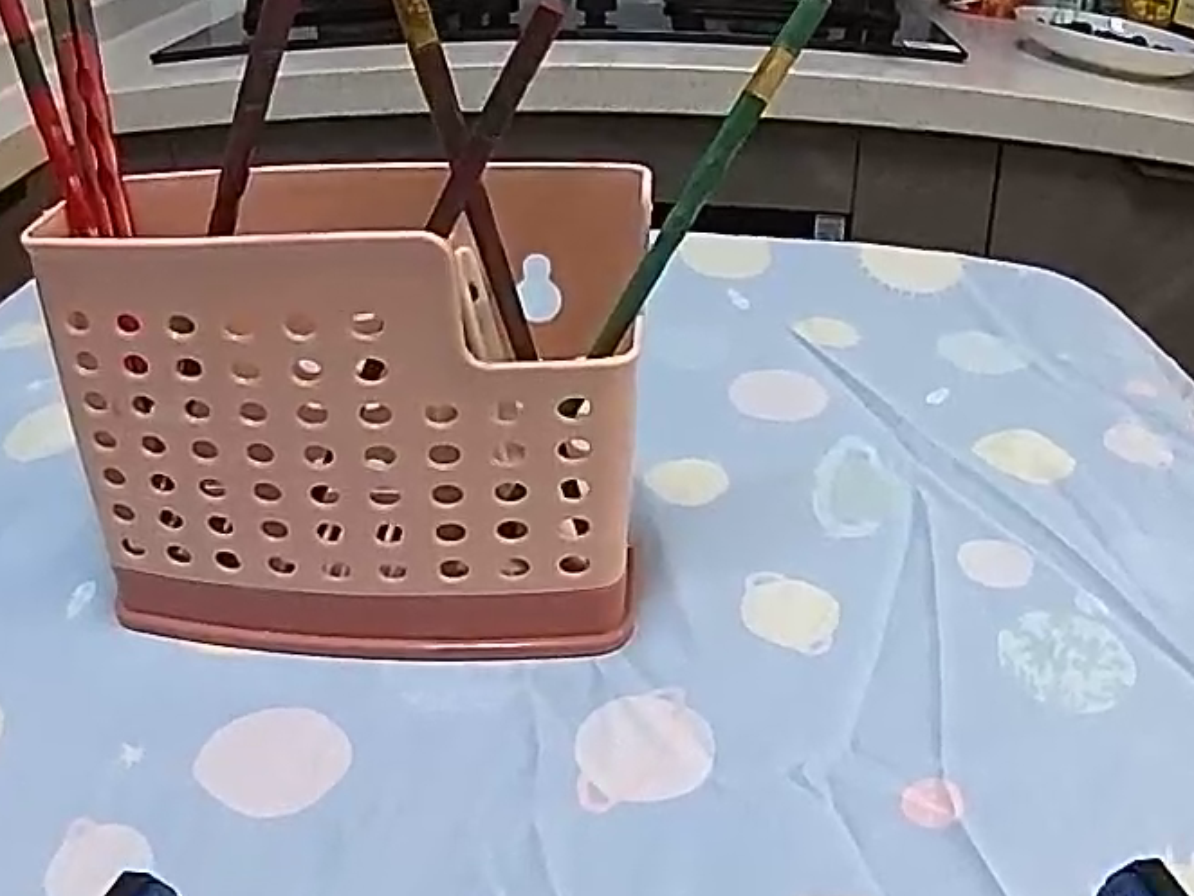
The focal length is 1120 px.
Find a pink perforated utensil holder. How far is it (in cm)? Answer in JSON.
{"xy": [311, 473], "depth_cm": 32.3}
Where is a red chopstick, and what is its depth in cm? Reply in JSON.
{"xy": [9, 8], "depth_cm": 28.2}
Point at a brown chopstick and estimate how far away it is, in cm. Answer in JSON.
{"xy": [280, 0], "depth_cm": 23.1}
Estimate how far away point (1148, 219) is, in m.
0.858
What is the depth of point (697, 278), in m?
0.601
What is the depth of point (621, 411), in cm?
32.0
